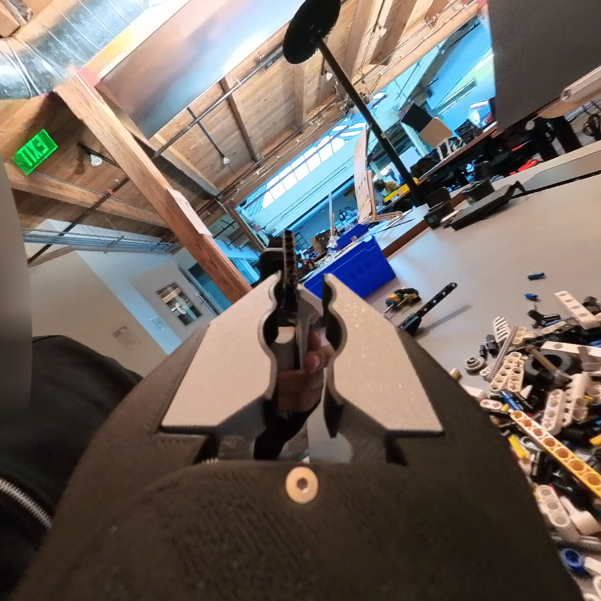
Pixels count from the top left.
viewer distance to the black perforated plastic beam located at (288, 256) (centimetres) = 16.8
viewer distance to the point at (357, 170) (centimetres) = 151.9
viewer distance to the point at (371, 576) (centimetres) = 4.0
